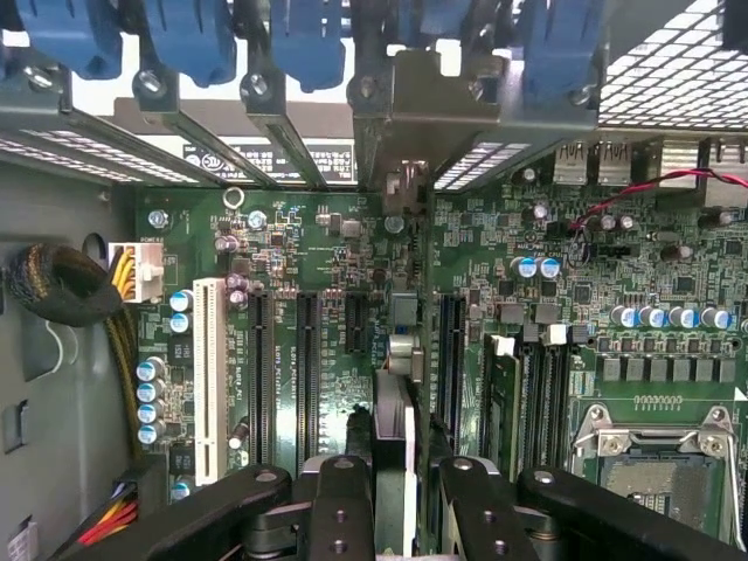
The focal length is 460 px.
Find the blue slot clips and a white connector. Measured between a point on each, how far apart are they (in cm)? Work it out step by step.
Blue slot clips: pixel (188, 41), depth ≈ 7.4 cm
White connector: pixel (212, 375), depth ≈ 18.9 cm
Difference in the image plane ≈ 8.5 cm
Depth difference = 18.9 - 7.4 = 11.5 cm
Distance = √(difference in the image plane² + depth difference²) = √(8.5² + 11.5²) = 14.3 cm
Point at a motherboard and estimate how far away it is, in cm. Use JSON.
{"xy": [351, 351], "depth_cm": 19.8}
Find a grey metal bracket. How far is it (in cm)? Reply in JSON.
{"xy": [403, 175], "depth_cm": 15.8}
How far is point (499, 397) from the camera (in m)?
0.186
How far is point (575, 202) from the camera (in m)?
0.197
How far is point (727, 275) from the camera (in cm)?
20.2
